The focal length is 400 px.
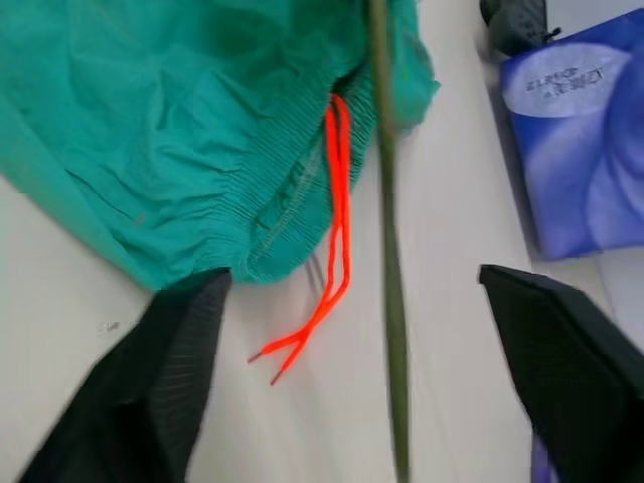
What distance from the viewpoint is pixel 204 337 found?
0.080 m

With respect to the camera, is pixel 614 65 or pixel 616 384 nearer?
pixel 616 384

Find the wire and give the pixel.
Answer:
(387,251)

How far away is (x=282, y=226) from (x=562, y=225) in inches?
14.10

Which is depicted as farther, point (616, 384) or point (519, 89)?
point (519, 89)

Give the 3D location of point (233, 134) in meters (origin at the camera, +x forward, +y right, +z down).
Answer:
(0.223, -0.048, -0.061)

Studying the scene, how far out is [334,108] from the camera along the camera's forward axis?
207mm

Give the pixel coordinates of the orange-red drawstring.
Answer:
(338, 230)

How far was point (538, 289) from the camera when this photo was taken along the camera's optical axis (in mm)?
78

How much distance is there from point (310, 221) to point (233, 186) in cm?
4.6

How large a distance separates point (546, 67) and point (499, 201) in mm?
155

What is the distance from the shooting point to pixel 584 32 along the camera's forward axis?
0.424 m

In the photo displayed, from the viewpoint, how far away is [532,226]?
1.551 feet

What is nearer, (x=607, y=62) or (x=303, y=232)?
(x=303, y=232)

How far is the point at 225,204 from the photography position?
21.1 centimetres

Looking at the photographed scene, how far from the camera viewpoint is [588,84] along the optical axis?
1.378 ft

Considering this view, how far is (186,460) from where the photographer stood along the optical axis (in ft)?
0.226

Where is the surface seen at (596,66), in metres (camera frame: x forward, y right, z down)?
(0.417, 0.292, -0.187)

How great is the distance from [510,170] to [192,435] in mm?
497
